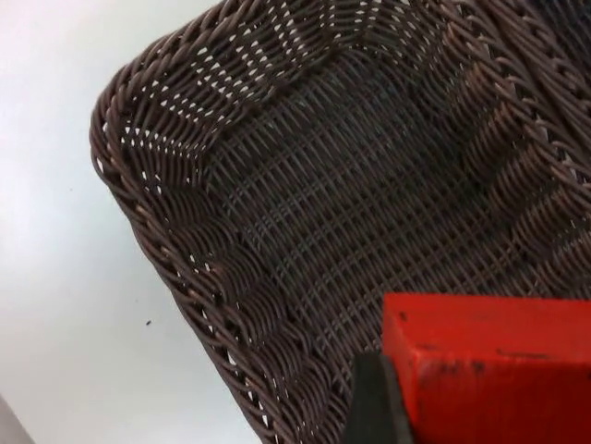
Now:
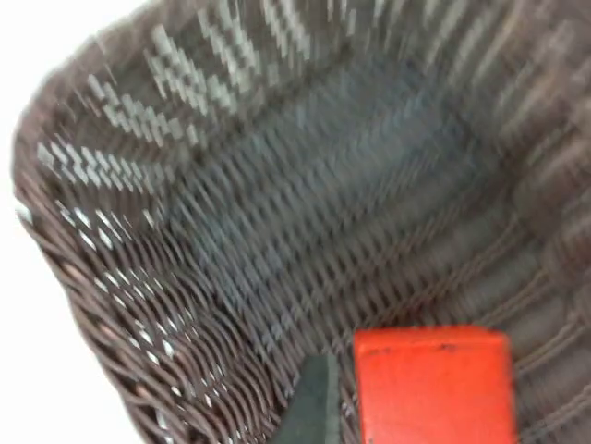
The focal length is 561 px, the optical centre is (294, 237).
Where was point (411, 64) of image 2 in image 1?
[385, 59]
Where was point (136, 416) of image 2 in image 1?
[188, 315]
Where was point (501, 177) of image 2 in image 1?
[454, 141]
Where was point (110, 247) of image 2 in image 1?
[164, 197]
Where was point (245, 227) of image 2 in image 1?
[261, 185]
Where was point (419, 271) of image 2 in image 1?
[394, 215]
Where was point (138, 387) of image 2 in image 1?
[190, 293]
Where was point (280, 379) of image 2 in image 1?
[291, 300]
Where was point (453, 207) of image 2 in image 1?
[419, 166]
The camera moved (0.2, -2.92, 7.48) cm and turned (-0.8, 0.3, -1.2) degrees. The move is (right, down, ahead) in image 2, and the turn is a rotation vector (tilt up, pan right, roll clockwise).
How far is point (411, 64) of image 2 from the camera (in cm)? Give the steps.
Same point in image 1: (385, 59)
Lens distortion: small
Without the rotation = (385, 59) rotated by (0.8, -0.3, 1.2) degrees = (386, 52)
Disparity in x = 386 - 411 = -25 px
Pixels from centre = 386 - 294 = 92 px
Depth = (focal length * move right - pixels from centre * move ahead) / disparity = (561 * 0.2 - 92 * 7.48) / (-25) = (112.2 - 688.16) / (-25) = -575.96 / (-25) = 23.0 cm
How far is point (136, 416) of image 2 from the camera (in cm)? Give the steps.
Same point in image 1: (188, 315)
Lens distortion: small
Without the rotation = (188, 315) rotated by (0.8, -0.3, 1.2) degrees = (184, 305)
Disparity in y = 305 - 416 = -111 px
Pixels from centre = 305 - 237 = 68 px
Depth = (focal length * move down - pixels from centre * move ahead) / disparity = (561 * (-2.92) - 68 * 7.48) / (-111) = (-1638.12 - 508.64) / (-111) = -2146.76 / (-111) = 19.3 cm
